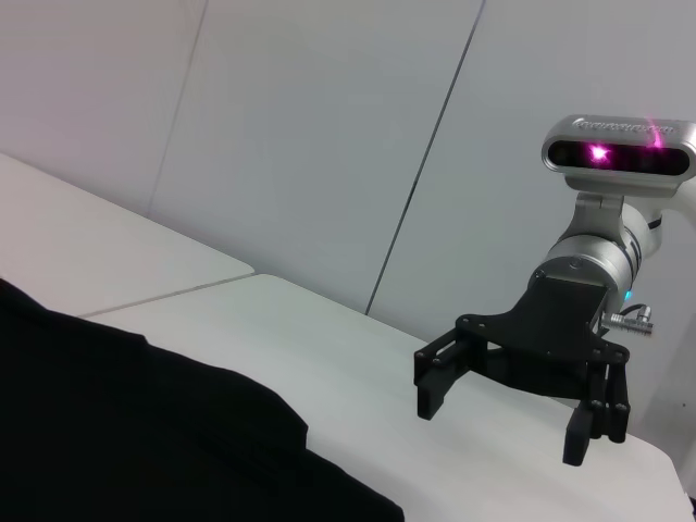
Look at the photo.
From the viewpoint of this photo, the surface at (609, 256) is 18.6 in away.
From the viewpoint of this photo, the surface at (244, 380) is 21.8 in away.
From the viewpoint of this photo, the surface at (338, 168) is 37.5 in away.
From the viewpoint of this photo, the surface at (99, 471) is 15.8 in away.
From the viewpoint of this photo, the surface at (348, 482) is 18.3 in away.
